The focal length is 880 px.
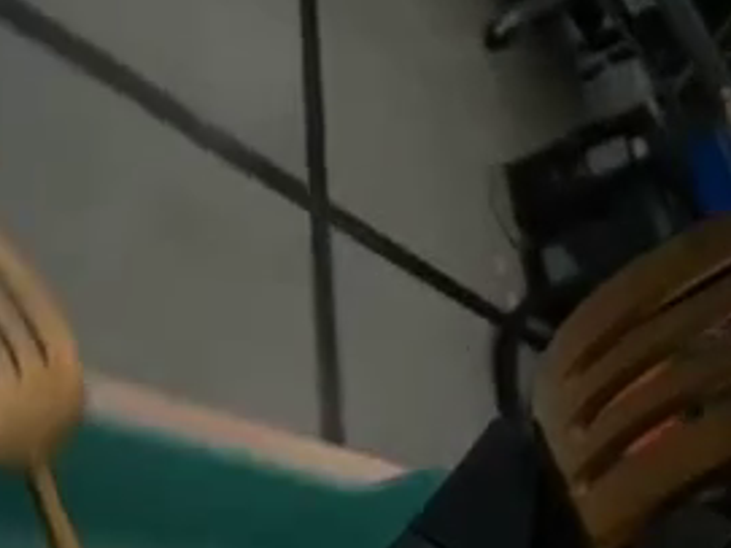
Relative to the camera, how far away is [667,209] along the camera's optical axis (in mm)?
2608

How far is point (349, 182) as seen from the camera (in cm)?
214.7

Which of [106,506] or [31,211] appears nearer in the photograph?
[106,506]

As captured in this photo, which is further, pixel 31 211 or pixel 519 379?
pixel 519 379

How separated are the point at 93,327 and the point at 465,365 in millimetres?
1136

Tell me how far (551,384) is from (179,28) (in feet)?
6.130

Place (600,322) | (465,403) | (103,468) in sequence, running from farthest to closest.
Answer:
(465,403) → (103,468) → (600,322)

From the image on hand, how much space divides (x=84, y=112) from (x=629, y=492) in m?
1.568

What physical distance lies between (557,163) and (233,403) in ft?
5.512

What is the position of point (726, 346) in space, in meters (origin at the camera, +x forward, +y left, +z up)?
(0.070, -0.030, -0.006)

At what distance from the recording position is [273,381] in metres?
1.655

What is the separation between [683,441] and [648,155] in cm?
281.2

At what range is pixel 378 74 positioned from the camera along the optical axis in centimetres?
250.3

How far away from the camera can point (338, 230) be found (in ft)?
6.653

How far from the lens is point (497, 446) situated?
9.4 centimetres

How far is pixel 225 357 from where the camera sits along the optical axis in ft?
5.189

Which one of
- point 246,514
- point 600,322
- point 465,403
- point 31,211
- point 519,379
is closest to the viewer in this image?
point 600,322

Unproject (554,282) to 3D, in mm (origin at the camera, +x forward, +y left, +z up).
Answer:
(2707, -598, -26)

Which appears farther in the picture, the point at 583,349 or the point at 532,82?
the point at 532,82

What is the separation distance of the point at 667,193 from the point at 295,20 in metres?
1.251

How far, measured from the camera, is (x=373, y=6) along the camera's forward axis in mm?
2638

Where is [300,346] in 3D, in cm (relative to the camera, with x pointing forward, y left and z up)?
(176.4, 12.3, -14.7)

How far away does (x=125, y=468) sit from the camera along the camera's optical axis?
0.220 metres
